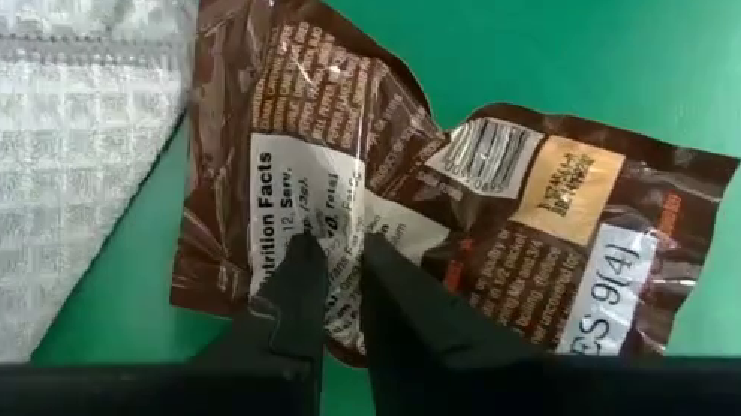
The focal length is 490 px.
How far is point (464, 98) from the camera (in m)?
0.10
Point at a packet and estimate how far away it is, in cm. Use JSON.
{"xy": [548, 210], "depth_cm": 9.8}
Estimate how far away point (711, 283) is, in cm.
10.9
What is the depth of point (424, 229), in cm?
10.5
